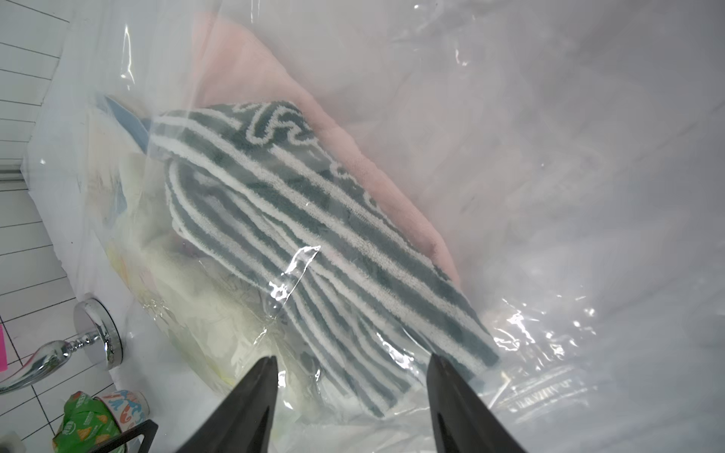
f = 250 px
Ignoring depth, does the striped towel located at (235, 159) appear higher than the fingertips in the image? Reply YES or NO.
YES.

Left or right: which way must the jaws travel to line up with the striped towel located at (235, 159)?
left

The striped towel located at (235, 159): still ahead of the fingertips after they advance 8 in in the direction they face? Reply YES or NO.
NO.

